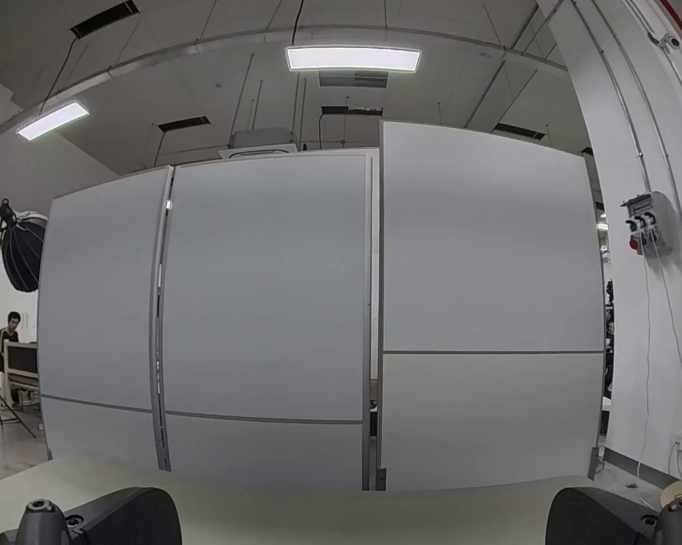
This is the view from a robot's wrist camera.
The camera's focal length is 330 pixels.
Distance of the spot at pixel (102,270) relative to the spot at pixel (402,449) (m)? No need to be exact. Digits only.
1.8
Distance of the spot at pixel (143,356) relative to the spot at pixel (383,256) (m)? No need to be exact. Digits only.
1.2
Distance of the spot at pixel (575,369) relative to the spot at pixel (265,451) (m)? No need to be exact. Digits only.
1.5
